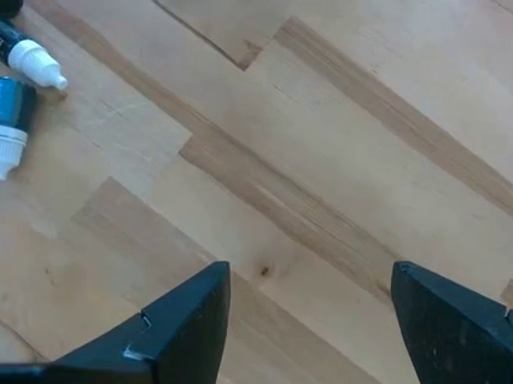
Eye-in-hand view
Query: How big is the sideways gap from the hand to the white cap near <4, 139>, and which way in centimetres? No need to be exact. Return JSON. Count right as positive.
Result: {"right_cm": -14}
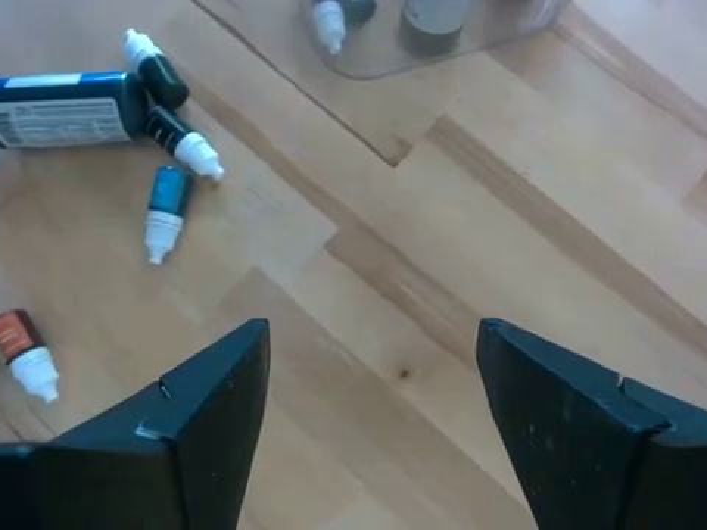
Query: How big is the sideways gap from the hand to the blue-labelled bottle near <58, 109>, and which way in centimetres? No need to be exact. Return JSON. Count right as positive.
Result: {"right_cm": -15}
